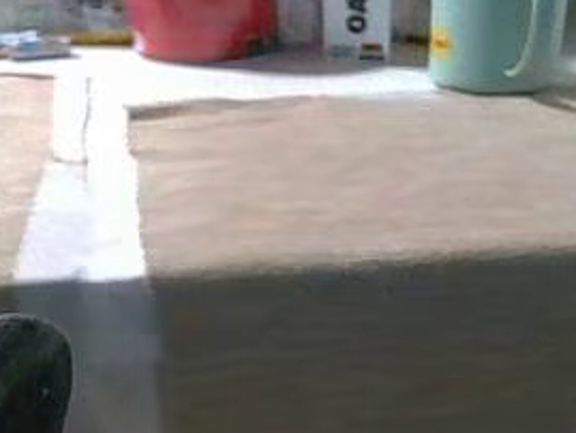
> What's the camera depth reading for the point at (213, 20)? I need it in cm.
Maybe 58.8 centimeters.
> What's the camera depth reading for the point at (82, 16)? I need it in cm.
Maybe 65.9 centimeters.
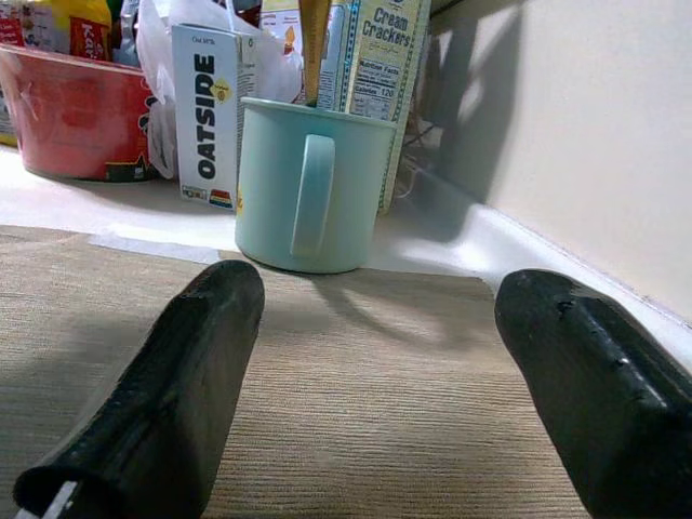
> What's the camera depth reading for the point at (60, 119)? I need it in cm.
Maybe 29.1 centimeters.
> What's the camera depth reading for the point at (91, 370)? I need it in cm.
Maybe 12.3 centimeters.
